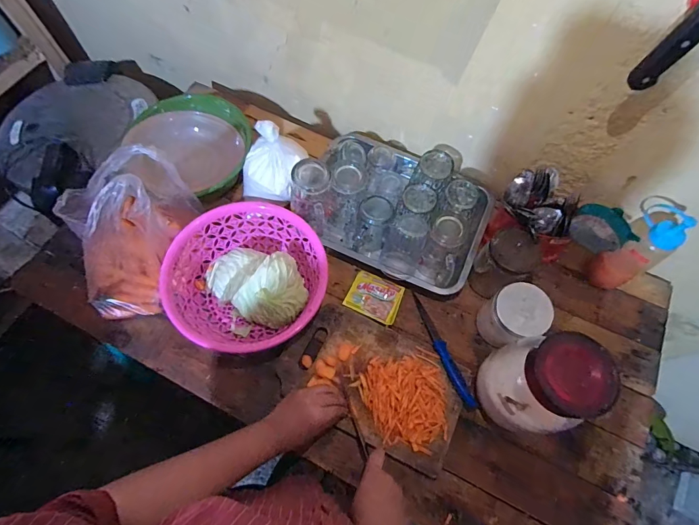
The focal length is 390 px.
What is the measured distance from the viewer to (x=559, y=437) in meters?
0.623

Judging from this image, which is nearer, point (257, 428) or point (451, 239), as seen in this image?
point (257, 428)

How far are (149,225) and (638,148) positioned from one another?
74.1 centimetres

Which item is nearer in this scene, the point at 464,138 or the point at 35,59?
the point at 464,138

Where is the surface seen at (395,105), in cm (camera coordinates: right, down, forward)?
(8.7, -30.0, 75.1)

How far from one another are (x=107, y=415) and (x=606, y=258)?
156.1 centimetres

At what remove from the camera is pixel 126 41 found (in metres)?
1.075

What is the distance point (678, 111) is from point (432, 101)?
1.130 feet

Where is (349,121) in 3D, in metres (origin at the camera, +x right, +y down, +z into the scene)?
(0.000, -0.307, 0.851)

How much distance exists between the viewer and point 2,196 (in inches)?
55.11

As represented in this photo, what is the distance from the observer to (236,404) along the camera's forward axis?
614 millimetres

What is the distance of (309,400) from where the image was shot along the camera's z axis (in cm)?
53.9

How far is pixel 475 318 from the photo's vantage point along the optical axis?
0.702 meters

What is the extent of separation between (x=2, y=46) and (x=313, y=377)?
1.192 metres

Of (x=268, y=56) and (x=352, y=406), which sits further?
(x=268, y=56)

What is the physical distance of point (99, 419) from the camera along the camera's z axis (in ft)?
4.376

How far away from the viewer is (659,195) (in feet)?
2.051

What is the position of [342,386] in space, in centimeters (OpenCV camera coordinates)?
(-1.2, 20.6, 63.9)

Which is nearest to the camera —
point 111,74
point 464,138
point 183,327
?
point 183,327

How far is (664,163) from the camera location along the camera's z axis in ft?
1.904

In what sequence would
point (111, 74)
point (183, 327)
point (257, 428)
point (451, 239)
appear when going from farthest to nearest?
point (111, 74) > point (451, 239) > point (183, 327) > point (257, 428)

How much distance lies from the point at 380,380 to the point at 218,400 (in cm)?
26.7

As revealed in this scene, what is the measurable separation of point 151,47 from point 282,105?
44.9cm
